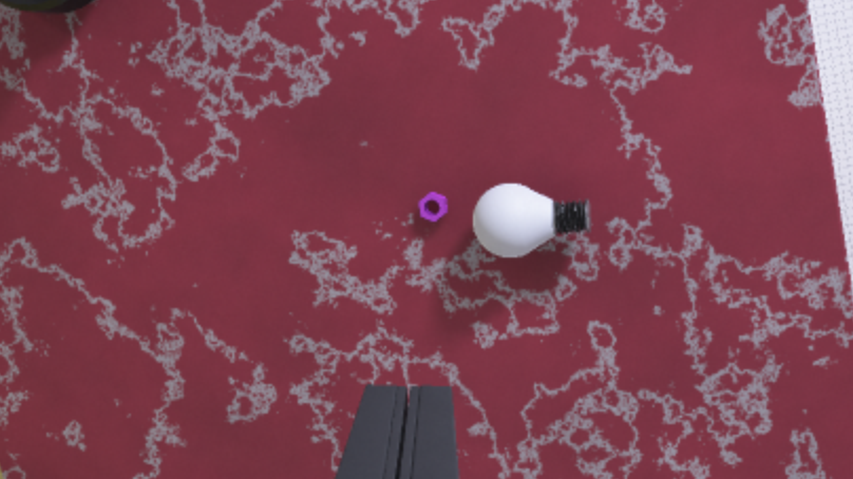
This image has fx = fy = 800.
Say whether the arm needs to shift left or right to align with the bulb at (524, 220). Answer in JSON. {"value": "right"}
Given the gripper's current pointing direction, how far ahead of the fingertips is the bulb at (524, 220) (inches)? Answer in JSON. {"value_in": 8.6}
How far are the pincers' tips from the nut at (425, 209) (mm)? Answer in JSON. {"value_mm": 261}
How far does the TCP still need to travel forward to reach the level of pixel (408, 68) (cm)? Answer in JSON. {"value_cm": 27.8}
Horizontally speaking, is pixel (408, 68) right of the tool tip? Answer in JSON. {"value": false}
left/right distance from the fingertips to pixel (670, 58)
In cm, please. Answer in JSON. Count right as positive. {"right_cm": 10.5}
